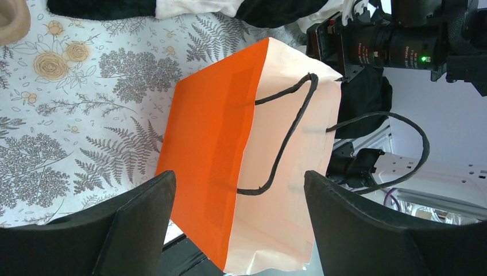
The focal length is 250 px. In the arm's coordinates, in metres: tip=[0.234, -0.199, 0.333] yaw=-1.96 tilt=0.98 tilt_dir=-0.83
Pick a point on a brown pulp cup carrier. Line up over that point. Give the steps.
Brown pulp cup carrier: pixel (17, 15)
Going straight down, the gripper lands at: (142, 147)
Offset right in the picture ≈ -0.146 m
Offset up in the picture ≈ 0.156 m
Picture right, in the arm's axes = (cos(yaw), sin(yaw)) = (cos(-1.96), sin(-1.96)) = (-0.379, -0.925)
Picture up, in the arm's axes = (-sin(yaw), cos(yaw)) = (0.925, -0.379)
Move = offset right × picture right + offset up × picture up = -0.146 × (-0.379, -0.925) + 0.156 × (0.925, -0.379) = (0.200, 0.076) m
New position = tip + move = (0.234, -0.199) + (0.200, 0.076) = (0.434, -0.123) m
Distance to move = √(0.200² + 0.076²) = 0.214 m
Lined up before the move (within 0.02 m)? 0.214 ≥ 0.02, so no
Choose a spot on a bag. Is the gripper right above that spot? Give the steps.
Bag: pixel (251, 231)
Going straight down, the gripper lands at: (142, 147)
Offset right in the picture ≈ 0.094 m
Offset up in the picture ≈ -0.099 m
Picture right, in the arm's axes = (cos(yaw), sin(yaw)) = (cos(-1.96), sin(-1.96)) = (-0.379, -0.925)
Picture up, in the arm's axes = (-sin(yaw), cos(yaw)) = (0.925, -0.379)
Move = offset right × picture right + offset up × picture up = 0.094 × (-0.379, -0.925) + (-0.099) × (0.925, -0.379) = (-0.127, -0.049) m
New position = tip + move = (0.234, -0.199) + (-0.127, -0.049) = (0.107, -0.248) m
Distance to move = √((-0.127)² + (-0.049)²) = 0.136 m
Lined up (within 0.02 m)? 0.136 ≥ 0.02, so no
